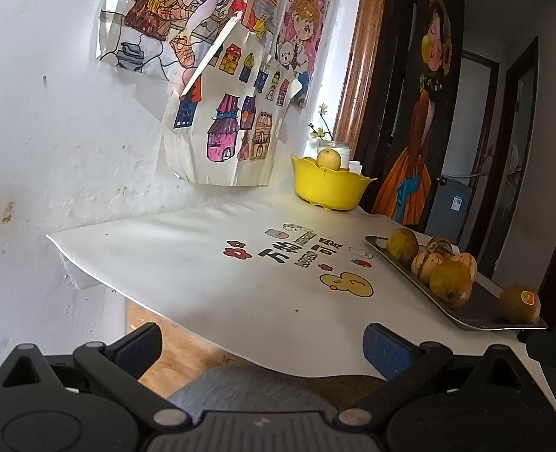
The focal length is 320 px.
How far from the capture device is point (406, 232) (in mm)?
456

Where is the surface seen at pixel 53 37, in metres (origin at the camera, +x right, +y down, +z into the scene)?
(-0.193, -0.172, 0.187)

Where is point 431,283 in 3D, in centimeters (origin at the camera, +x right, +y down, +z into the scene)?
(18.2, 6.5, 33.6)

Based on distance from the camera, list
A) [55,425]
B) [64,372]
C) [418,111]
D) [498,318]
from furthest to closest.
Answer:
1. [418,111]
2. [498,318]
3. [64,372]
4. [55,425]

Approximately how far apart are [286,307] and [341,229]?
0.368 meters

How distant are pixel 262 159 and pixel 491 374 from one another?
60.9 centimetres

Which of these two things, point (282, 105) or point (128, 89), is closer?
point (128, 89)

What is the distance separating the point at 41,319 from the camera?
25.8 cm

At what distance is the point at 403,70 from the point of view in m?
1.045

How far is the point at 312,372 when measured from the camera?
0.177 m

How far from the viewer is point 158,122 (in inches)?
14.03

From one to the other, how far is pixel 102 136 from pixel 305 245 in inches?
11.50

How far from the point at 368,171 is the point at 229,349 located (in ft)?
3.307

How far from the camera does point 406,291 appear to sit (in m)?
0.352

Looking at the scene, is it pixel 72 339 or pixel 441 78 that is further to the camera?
pixel 441 78

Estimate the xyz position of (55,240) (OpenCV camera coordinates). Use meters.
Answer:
(-0.198, 0.010, 0.231)

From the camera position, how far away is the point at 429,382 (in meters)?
0.071

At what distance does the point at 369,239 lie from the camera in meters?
0.520

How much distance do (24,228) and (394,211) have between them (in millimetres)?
1359

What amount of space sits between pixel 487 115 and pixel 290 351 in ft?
9.432

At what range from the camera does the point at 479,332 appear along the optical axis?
27.6 cm

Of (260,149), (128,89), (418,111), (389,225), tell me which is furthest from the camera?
(418,111)

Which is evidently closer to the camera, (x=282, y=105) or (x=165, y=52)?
(x=165, y=52)
